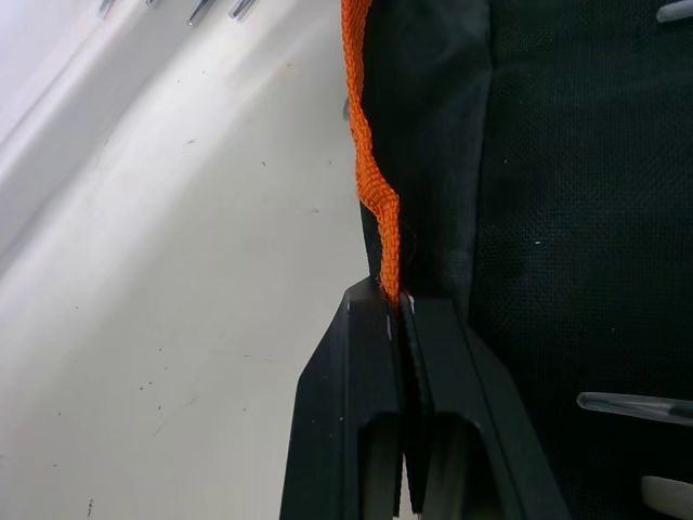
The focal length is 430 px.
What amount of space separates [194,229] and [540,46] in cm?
13.9

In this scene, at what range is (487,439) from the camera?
0.057 metres

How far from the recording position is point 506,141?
0.109 m

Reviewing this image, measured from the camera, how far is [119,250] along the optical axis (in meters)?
0.195

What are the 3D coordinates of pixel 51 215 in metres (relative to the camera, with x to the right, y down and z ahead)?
(-0.167, -0.023, 0.237)

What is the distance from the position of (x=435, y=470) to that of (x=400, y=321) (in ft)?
0.082

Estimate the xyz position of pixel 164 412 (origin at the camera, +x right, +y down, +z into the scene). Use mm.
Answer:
(-64, 55, 149)

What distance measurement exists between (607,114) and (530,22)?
3.9 cm

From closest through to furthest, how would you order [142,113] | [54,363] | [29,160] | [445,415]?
[445,415]
[54,363]
[142,113]
[29,160]

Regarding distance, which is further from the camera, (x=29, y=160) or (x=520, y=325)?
(x=29, y=160)

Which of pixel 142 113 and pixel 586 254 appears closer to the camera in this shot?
pixel 586 254

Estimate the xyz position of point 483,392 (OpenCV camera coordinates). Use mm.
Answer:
(20, 20, 62)

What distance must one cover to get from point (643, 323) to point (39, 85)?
15.55 inches

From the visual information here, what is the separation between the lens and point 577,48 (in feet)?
0.368

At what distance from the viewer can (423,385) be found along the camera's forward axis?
0.064 metres

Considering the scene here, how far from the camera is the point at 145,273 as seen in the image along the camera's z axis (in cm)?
18.1

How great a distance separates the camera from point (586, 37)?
112mm

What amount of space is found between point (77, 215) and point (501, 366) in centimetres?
23.4

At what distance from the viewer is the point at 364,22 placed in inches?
4.47

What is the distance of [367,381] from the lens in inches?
2.47

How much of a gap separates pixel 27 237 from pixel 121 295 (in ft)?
0.347

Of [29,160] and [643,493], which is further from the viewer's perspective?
[29,160]

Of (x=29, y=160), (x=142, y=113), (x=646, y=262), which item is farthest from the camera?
(x=29, y=160)
